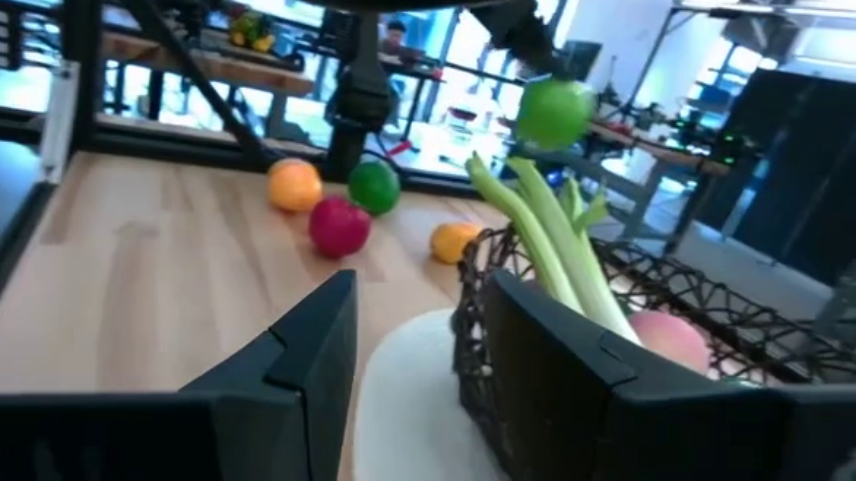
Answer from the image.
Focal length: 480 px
Which way should the end effector shift to line up with the celery stalk near x=497, y=193, left or right? right
Determine if the end effector, advanced 500 mm along its pointing direction, would still be short of the celery stalk near x=497, y=193. Write 1 for yes and 0 for no. 0
